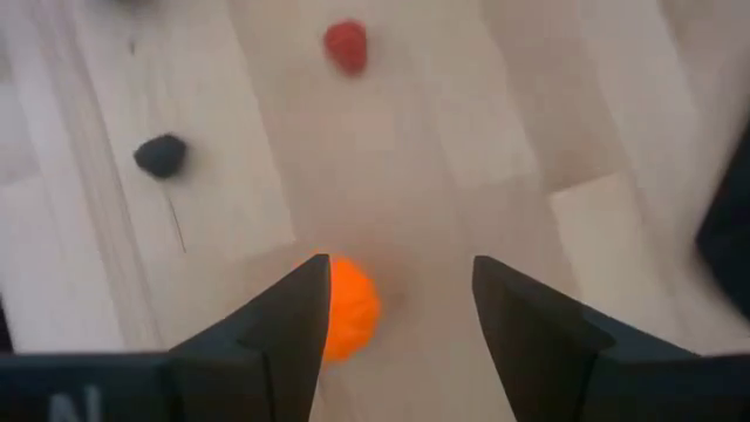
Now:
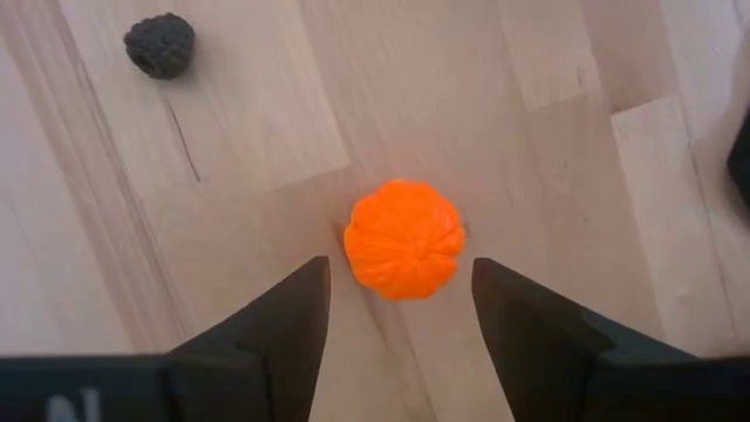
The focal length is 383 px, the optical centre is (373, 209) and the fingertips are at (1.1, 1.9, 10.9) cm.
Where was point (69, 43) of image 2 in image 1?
[110, 157]
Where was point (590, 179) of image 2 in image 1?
[527, 253]
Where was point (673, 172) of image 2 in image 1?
[623, 246]
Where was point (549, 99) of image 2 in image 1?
[482, 181]
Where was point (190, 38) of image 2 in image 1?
[181, 149]
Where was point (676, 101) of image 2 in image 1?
[625, 178]
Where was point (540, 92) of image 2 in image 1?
[474, 176]
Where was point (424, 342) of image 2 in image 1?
[361, 402]
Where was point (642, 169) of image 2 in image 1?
[587, 243]
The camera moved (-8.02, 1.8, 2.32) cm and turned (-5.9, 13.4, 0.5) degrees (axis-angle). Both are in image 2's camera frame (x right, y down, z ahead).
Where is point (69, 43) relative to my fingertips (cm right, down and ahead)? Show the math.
In image 1: (110, 157)
Lens distortion: small
Without the rotation = (110, 157) rotated by (5.9, -13.4, -0.5) degrees = (-60, 102)
Shift in x = -60 − 69 = -129 px
Pixels from centre = -60 − 373 = -433 px
Depth = (focal length × move right − pixels from centre × move ahead) ÷ shift = (383 × (-8.02) − (-433) × 2.32) ÷ (-129) = (-3071.66 − (-1004.56)) ÷ (-129) = -2067.1 ÷ (-129) = 16.0 cm
Right of the camera = (x − centre x) × depth ÷ focal length = (69 − 373) × 16.0 ÷ 383 = -12.7 cm
Down from the camera = (y − centre y) × depth ÷ focal length = (43 − 209) × 16.0 ÷ 383 = -6.9 cm
From the fingertips = (right, down, depth) − fingertips = (-12.7, -6.9, 16.0) − (1.1, 1.9, 10.9) = (-13.8, -8.8, 5.1) cm
If I closed now, would that point be between the fingertips? no
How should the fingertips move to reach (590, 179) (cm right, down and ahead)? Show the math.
In image 1: (527, 253)
Lens distortion: small
Without the rotation = (527, 253) rotated by (5.9, -13.4, -0.5) degrees = (430, 211)
Shift in x = 430 − 590 = -160 px
Pixels from centre = 430 − 373 = 57 px
Depth = (focal length × move right − pixels from centre × move ahead) ÷ shift = (383 × (-8.02) − 57 × 2.32) ÷ (-160) = (-3071.66 − 132.24) ÷ (-160) = -3203.9 ÷ (-160) = 20.0 cm
Right of the camera = (x − centre x) × depth ÷ focal length = (590 − 373) × 20.0 ÷ 383 = 11.3 cm
Down from the camera = (y − centre y) × depth ÷ focal length = (179 − 209) × 20.0 ÷ 383 = -1.6 cm
From the fingertips = (right, down, depth) − fingertips = (11.3, -1.6, 20.0) − (1.1, 1.9, 10.9) = (10.2, -3.5, 9.1) cm
If I closed now, would that point be between the fingertips? no
